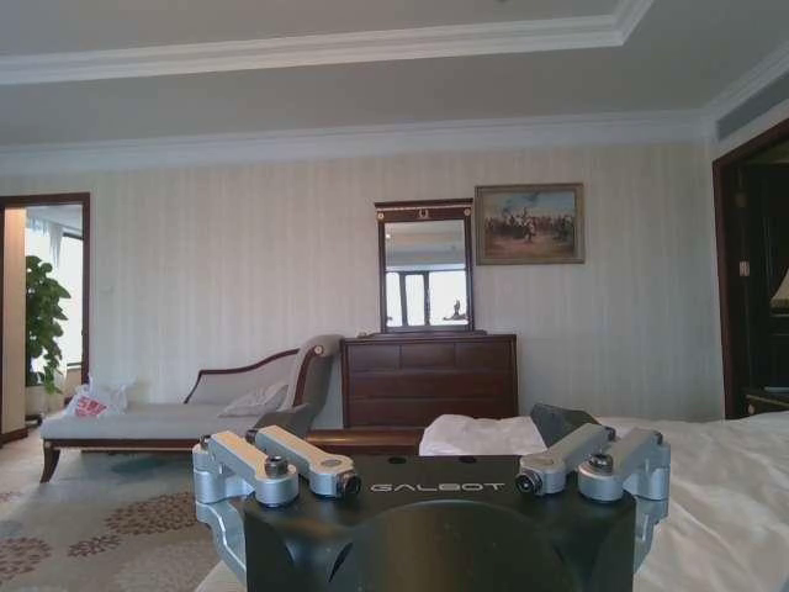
[request] Does a 2 metres opening suffice to grasp the painting across its width?
1. No 2. Yes
[reply] 2.
